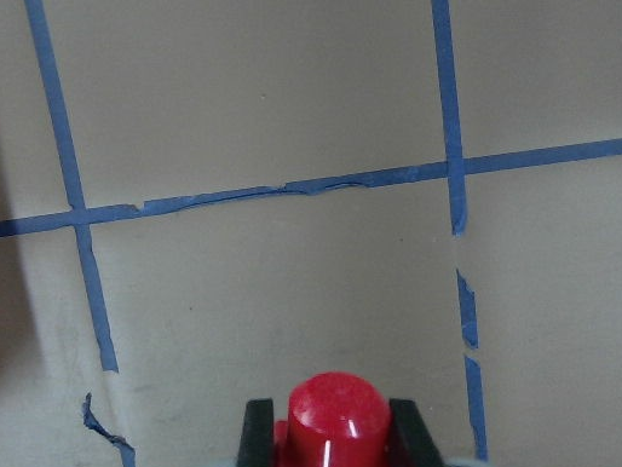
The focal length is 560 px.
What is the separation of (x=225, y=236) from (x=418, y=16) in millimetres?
176

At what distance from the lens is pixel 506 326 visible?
37.5cm

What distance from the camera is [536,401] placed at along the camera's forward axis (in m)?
0.387

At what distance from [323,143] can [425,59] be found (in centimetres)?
7.8

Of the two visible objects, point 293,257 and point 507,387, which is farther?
point 507,387

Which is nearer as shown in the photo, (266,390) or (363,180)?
(363,180)

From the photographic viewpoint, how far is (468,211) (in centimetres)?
35.9

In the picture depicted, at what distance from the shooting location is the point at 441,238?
36.1 cm

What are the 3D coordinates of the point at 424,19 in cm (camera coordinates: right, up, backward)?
(6.7, 12.6, -33.5)

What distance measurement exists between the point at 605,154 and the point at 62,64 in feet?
1.102

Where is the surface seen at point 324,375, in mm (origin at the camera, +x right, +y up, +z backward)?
(4, -37, -149)

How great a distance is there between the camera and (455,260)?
0.364 metres

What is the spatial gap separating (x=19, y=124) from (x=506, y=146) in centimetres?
29.8

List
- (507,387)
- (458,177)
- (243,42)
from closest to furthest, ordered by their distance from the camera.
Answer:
(243,42) → (458,177) → (507,387)

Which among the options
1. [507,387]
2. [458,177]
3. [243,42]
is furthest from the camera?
[507,387]

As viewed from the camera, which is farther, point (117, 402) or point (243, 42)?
point (117, 402)

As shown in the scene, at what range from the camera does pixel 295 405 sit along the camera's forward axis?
14.0 cm

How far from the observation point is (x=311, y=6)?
1.083 ft

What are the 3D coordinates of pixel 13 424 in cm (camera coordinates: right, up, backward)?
(-20.1, -12.9, -37.3)

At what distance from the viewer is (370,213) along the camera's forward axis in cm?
35.5

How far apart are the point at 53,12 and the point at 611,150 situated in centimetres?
34.7

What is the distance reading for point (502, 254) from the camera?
0.365 meters

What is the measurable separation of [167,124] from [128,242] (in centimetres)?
7.9
